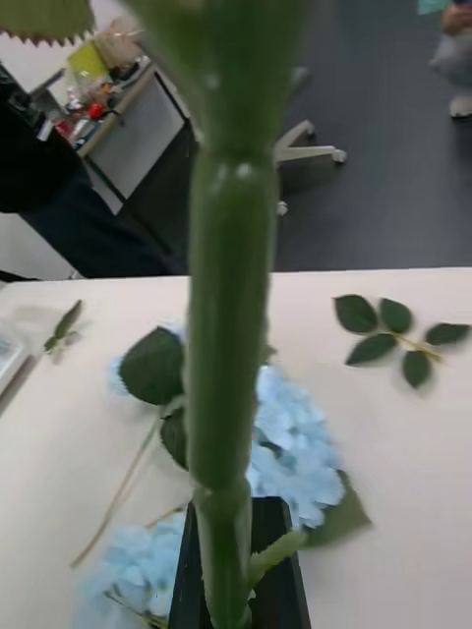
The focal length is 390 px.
Measured from the camera, is the spot at pixel <167, 158> farther than the spot at pixel <308, 130>?
Yes.
From where this photo was taken, how far away is the spot at pixel <321, 581> in inches? No need to be exact. Reply in plain English.
Approximately 13 in.
For this image, determine the depth of the spot at pixel <350, 346>. (Unit: inches) No need to be exact. Reply in plain English.
Somewhere near 17 in.
I want to know how far the spot at pixel <350, 346> is from the spot at pixel <321, 581>. (Unit: inches) No need to be exact. Reply in plain English.
Straight line: 9 in.
Measured from the camera, is the spot at pixel <371, 274> farther than the spot at pixel <46, 145>?
No.
What's the straight distance from the spot at pixel <46, 145> over to the spot at pixel <167, 158> in inches? No need to be exact. Reply in plain English.
It's about 82 in.
What's the z-distance of the spot at pixel <412, 276> from the camera in inches? No need to be exact. Reply in plain English.
About 18 in.
